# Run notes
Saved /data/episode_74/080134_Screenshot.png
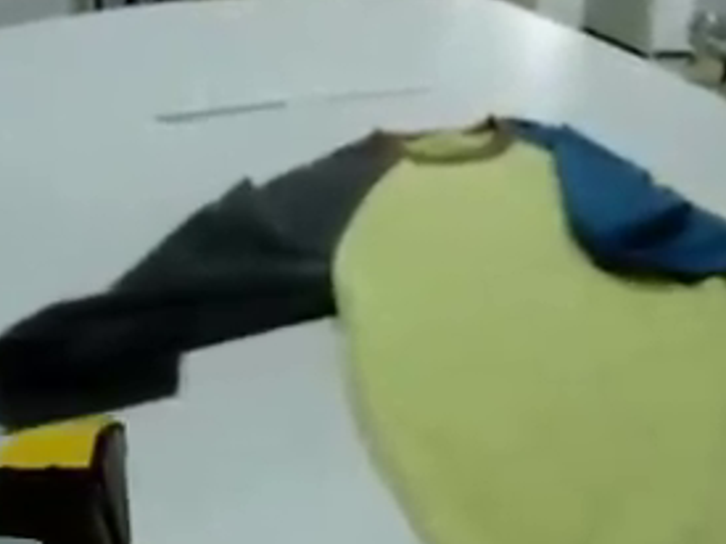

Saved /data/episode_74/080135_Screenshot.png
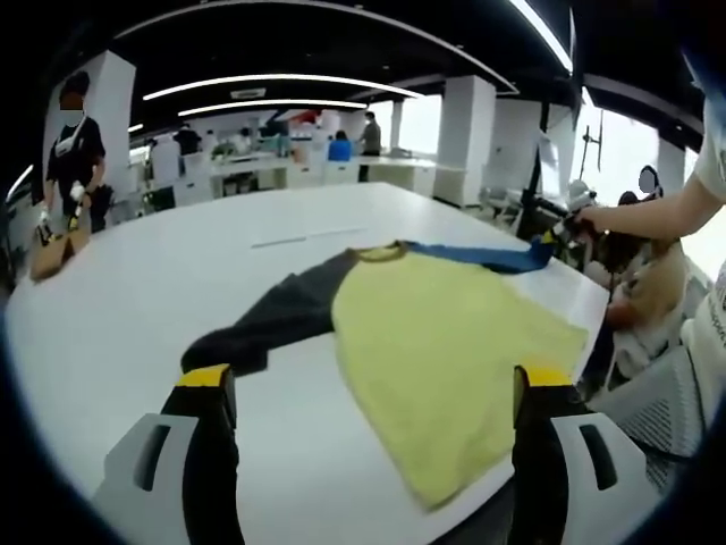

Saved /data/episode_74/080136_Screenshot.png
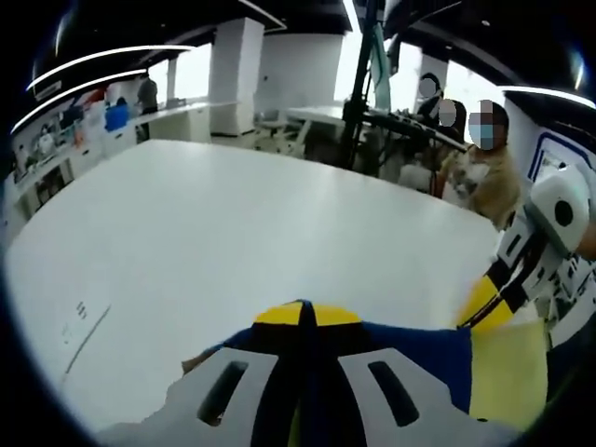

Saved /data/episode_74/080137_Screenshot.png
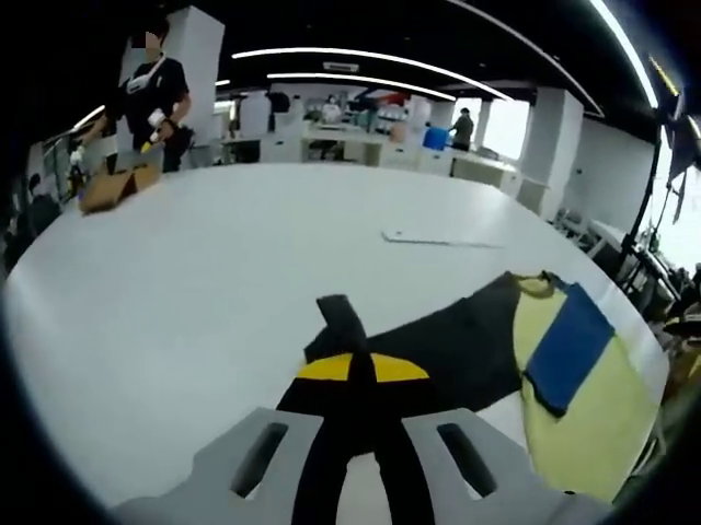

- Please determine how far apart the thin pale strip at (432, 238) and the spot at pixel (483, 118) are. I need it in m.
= 6.457
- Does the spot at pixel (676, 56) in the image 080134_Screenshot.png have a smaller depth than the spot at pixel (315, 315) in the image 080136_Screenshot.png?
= No.
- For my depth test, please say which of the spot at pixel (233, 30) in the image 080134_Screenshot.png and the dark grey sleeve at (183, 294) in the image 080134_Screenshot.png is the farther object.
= spot at pixel (233, 30) in the image 080134_Screenshot.png
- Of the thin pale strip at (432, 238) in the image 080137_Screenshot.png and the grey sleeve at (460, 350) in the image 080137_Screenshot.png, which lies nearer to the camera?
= grey sleeve
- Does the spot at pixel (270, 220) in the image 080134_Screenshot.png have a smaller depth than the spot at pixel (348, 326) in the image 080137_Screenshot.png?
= No.
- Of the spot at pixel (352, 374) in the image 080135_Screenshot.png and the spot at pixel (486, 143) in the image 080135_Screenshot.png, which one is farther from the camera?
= spot at pixel (486, 143) in the image 080135_Screenshot.png
